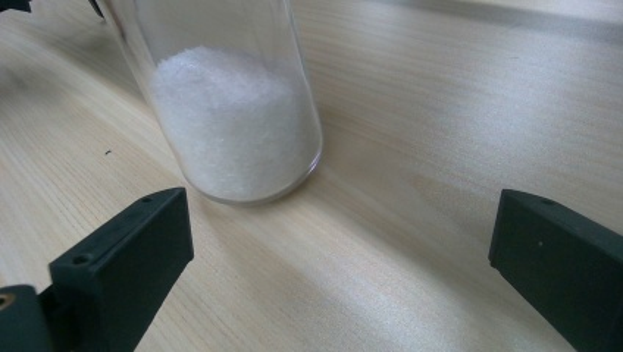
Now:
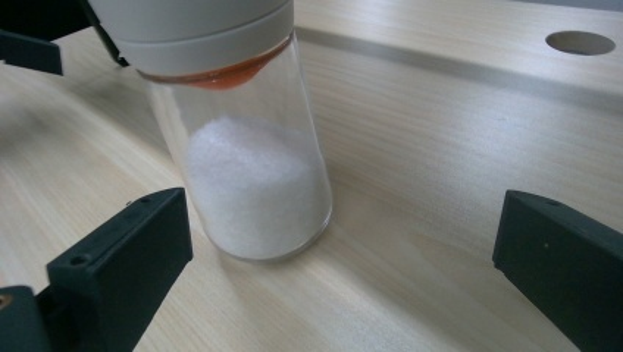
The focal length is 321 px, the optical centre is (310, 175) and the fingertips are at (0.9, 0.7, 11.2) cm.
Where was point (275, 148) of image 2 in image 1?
[253, 71]
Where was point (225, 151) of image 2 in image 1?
[196, 72]
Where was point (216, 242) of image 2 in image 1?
[193, 181]
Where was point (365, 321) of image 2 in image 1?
[356, 265]
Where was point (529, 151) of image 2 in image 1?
[546, 90]
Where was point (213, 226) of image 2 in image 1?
[187, 161]
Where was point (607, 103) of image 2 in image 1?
out of view
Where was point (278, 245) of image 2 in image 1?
[260, 184]
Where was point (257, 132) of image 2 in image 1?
[235, 56]
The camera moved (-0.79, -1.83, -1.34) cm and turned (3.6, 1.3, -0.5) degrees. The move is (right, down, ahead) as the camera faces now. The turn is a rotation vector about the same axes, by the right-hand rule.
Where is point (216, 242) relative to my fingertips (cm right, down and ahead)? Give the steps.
Same point in image 1: (193, 181)
Lens distortion: small
Corrected for the turn = (193, 181) rotated by (-3.6, -1.3, 0.5) degrees = (184, 200)
Shift in y = 200 - 242 = -42 px
Pixels from centre = 200 - 175 = 25 px
Depth = (focal length · move down - pixels from centre · move ahead) / shift = (321 · (-1.83) - 25 · (-1.34)) / (-42) = (-587.43 - (-33.5)) / (-42) = -553.93 / (-42) = 13.2 cm
Right of the camera = (x - centre x) · depth / focal length = (216 - 310) · 13.2 / 321 = -3.9 cm
Down from the camera = (y - centre y) · depth / focal length = (242 - 175) · 13.2 / 321 = 2.8 cm
From the fingertips = (right, down, depth) - fingertips = (-3.9, 2.8, 13.2) - (0.9, 0.7, 11.2) = (-4.8, 2.1, 2.0) cm
Between the fingers? no
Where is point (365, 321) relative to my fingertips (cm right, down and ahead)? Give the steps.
Same point in image 1: (356, 265)
Lens distortion: small
Corrected for the turn = (356, 265) rotated by (-3.6, -1.3, 0.5) degrees = (349, 287)
Shift in y = 287 - 321 = -34 px
Pixels from centre = 287 - 175 = 112 px
Depth = (focal length · move down - pixels from centre · move ahead) / shift = (321 · (-1.83) - 112 · (-1.34)) / (-34) = (-587.43 - (-150.08)) / (-34) = -437.35 / (-34) = 12.9 cm
Right of the camera = (x - centre x) · depth / focal length = (365 - 310) · 12.9 / 321 = 2.2 cm
Down from the camera = (y - centre y) · depth / focal length = (321 - 175) · 12.9 / 321 = 5.9 cm
From the fingertips = (right, down, depth) - fingertips = (2.2, 5.9, 12.9) - (0.9, 0.7, 11.2) = (1.3, 5.2, 1.7) cm
Between the fingers? no
